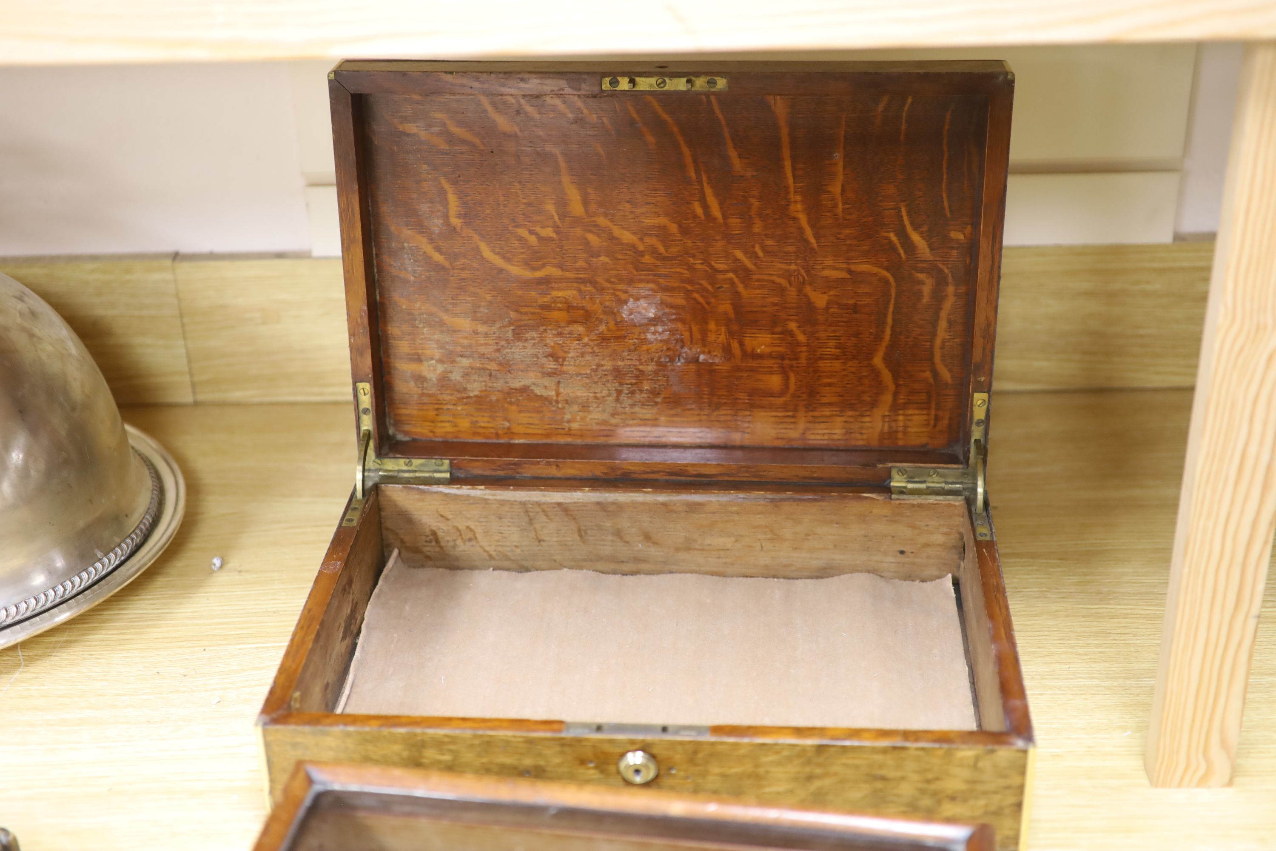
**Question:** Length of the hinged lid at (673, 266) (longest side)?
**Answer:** Roughly 34 centimetres

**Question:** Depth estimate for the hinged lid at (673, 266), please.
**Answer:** Roughly 97 centimetres

